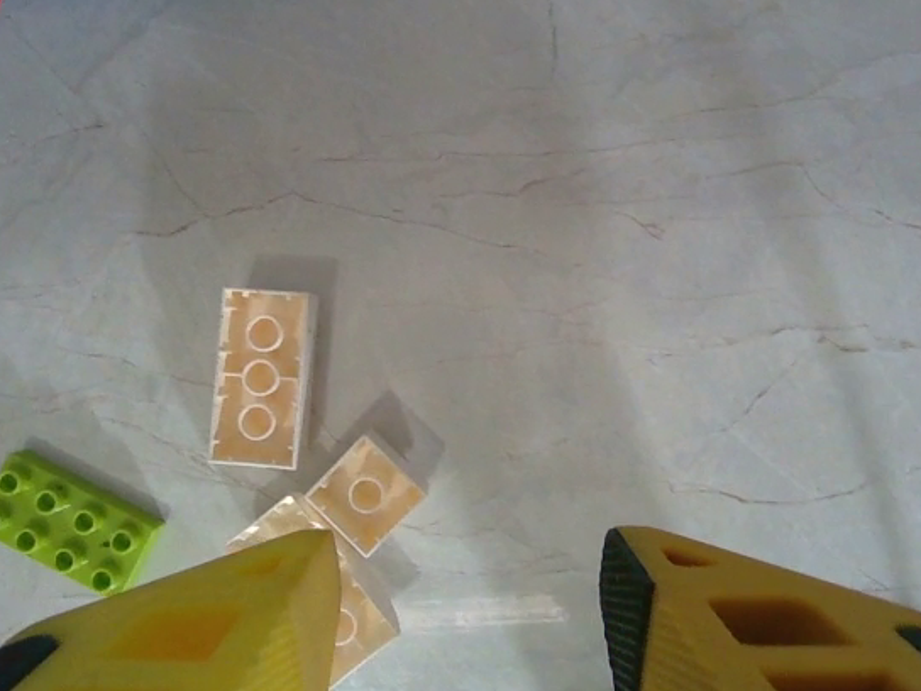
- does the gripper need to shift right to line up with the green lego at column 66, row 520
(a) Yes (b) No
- b
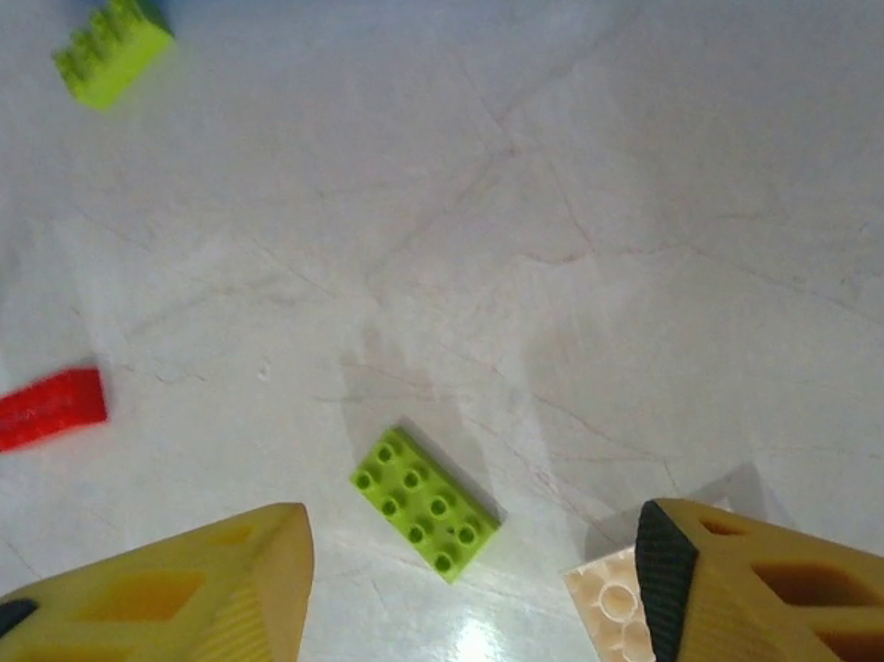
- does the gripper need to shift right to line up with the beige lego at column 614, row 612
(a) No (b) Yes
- b
